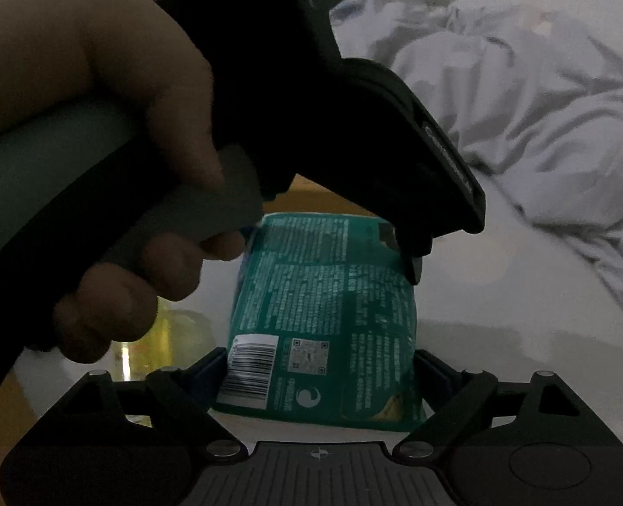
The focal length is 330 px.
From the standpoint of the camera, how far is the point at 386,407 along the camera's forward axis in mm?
111

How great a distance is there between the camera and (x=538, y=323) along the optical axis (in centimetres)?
26.4

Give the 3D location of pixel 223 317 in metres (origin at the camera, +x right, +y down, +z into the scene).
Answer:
(-0.074, 0.053, 0.265)

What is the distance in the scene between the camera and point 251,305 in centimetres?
14.4

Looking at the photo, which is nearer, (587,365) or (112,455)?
(112,455)

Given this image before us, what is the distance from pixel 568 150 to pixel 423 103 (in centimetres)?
24.3

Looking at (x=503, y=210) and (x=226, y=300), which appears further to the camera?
(x=503, y=210)

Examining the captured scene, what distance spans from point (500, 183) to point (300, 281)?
426 mm

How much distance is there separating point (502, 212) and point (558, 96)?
9.59 inches

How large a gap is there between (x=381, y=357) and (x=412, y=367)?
1.5 cm

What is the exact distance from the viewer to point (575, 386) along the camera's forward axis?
212mm

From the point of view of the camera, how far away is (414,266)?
0.153 m

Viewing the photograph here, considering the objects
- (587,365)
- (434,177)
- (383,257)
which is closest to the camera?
(434,177)

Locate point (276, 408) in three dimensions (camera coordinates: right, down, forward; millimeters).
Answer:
(-13, 58, 112)

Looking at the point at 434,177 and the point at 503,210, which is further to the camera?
the point at 503,210

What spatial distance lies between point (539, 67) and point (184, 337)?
0.636m

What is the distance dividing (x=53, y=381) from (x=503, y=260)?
1.541 feet

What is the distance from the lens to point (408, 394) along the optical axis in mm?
115

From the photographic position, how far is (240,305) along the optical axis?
0.146 m

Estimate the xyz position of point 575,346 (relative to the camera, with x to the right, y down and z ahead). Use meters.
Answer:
(0.266, 0.089, 0.242)

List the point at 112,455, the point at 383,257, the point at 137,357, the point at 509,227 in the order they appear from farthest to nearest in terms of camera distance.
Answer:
1. the point at 509,227
2. the point at 137,357
3. the point at 383,257
4. the point at 112,455

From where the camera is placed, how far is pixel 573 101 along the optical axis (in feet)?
1.183

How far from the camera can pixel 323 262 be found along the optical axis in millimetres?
157
